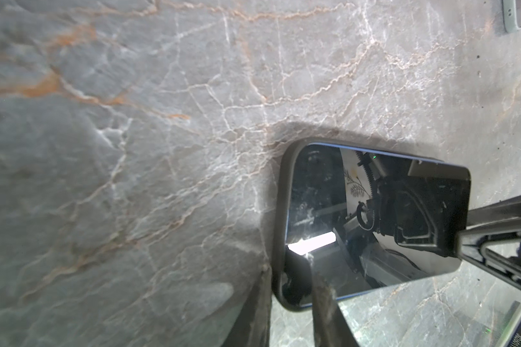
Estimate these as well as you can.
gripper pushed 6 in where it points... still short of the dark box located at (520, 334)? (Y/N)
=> N
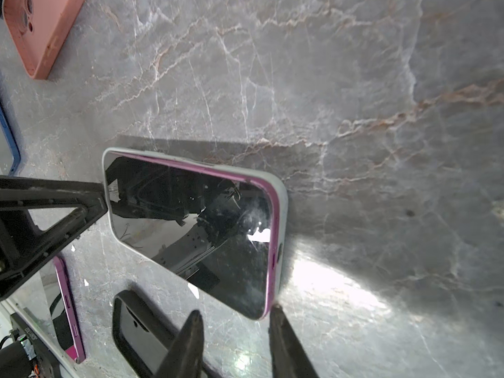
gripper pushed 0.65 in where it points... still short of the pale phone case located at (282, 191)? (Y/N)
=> Y
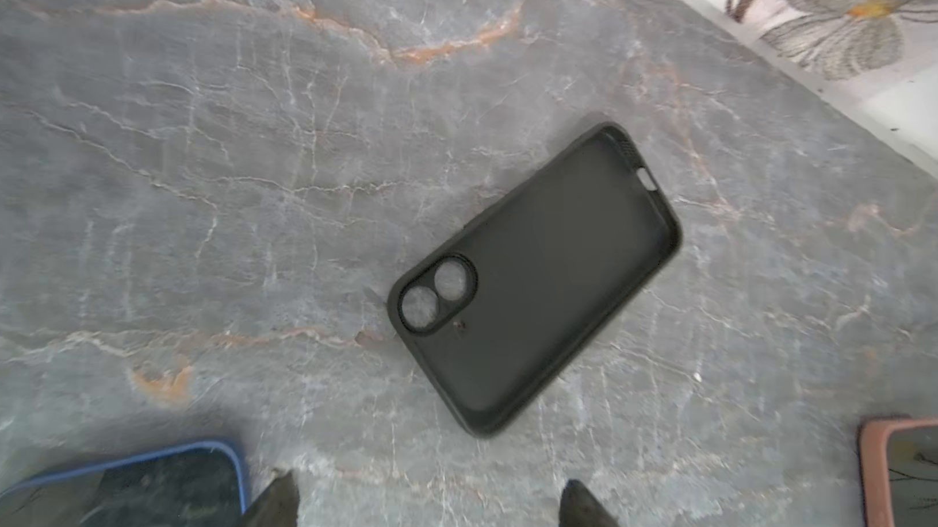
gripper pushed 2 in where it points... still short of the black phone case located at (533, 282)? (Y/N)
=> Y
